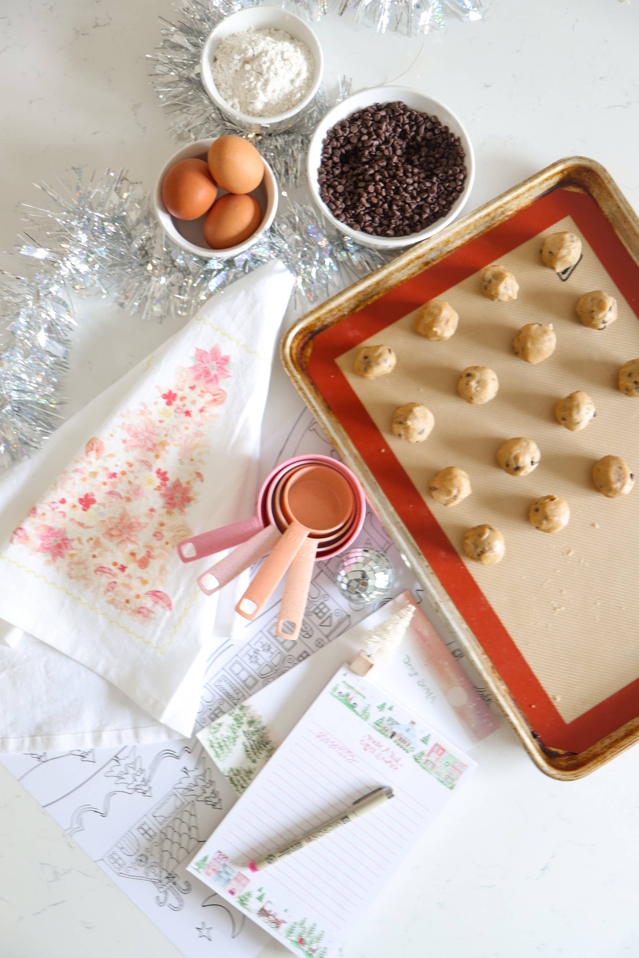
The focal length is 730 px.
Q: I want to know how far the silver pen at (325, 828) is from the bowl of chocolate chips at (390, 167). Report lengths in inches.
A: 22.9 inches.
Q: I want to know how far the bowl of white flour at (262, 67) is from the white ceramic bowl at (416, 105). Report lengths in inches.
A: 5.5 inches.
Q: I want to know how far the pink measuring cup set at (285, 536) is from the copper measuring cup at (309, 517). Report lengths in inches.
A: 2.1 inches.
